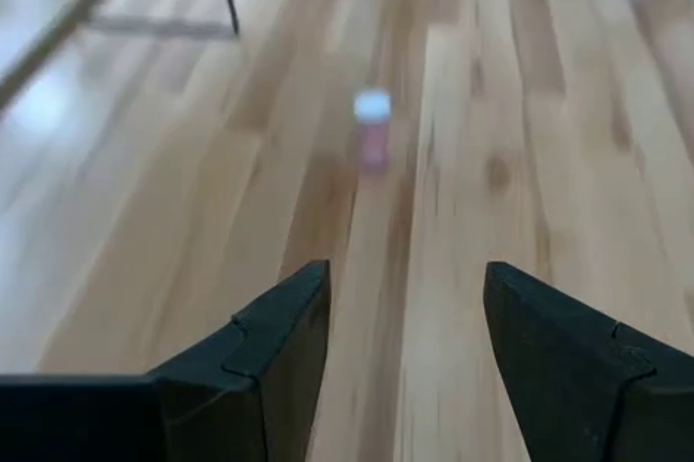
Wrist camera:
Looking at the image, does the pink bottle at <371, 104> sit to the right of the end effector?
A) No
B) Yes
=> A
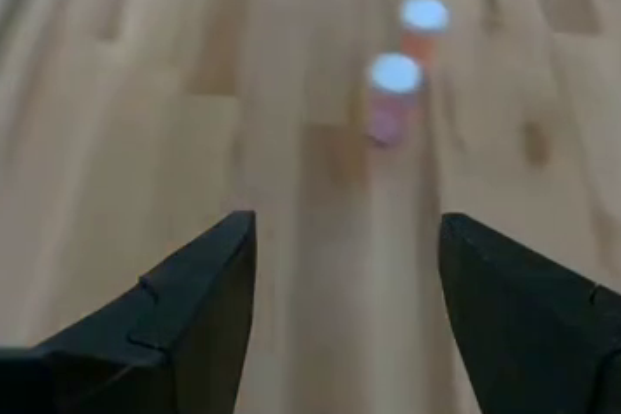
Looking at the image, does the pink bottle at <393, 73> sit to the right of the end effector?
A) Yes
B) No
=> A
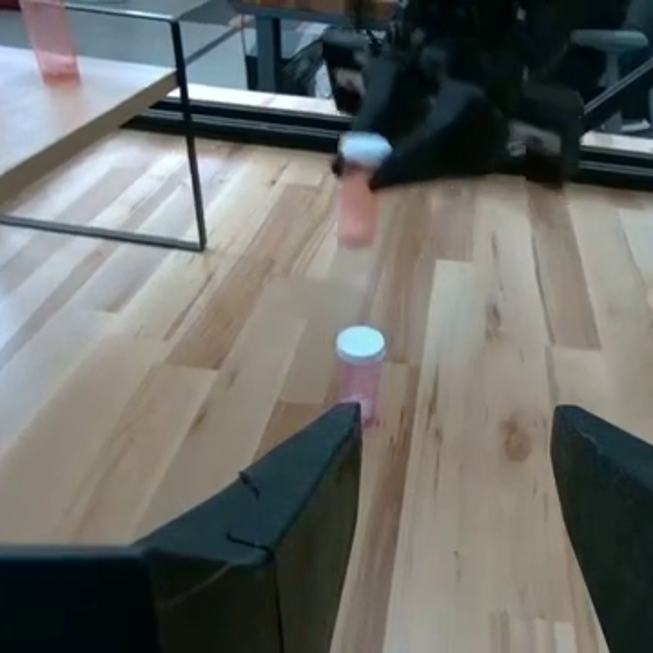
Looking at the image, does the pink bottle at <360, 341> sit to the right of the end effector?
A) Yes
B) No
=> B
